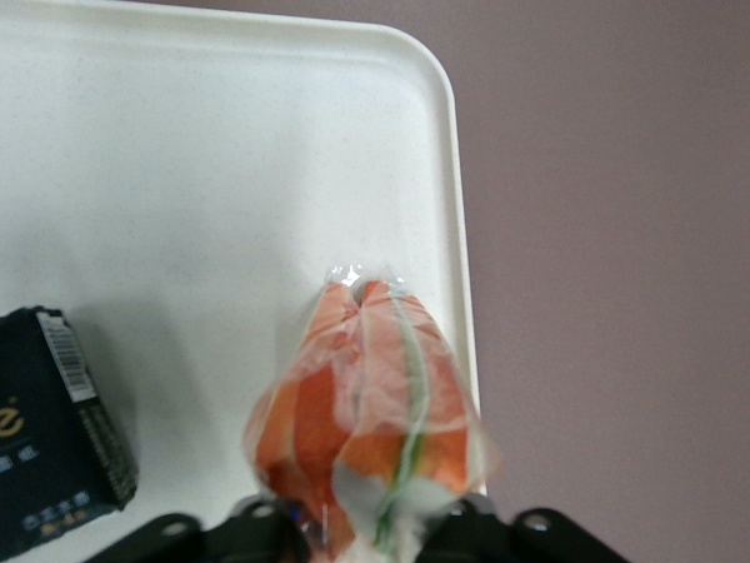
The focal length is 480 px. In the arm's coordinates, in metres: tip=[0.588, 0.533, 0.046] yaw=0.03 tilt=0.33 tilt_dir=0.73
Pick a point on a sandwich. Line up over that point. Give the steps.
Sandwich: pixel (363, 399)
Spot straight below the gripper: (375, 466)
Error right in the image ≈ -0.009 m
Error up in the image ≈ 0.025 m
Image right, in the arm's axes = (cos(yaw), sin(yaw)) = (cos(0.03), sin(0.03)) = (1.000, 0.030)
Image up, in the arm's axes = (-sin(yaw), cos(yaw)) = (-0.030, 1.000)
Move = error right × image right + error up × image up = -0.009 × (1.000, 0.030) + 0.025 × (-0.030, 1.000) = (-0.010, 0.025) m
Target = tip + move = (0.588, 0.533) + (-0.010, 0.025) = (0.578, 0.558) m
Length of the move = √((-0.010)² + 0.025²) = 0.027 m
Lined up already (within 0.02 m)? 0.027 ≥ 0.02, so no
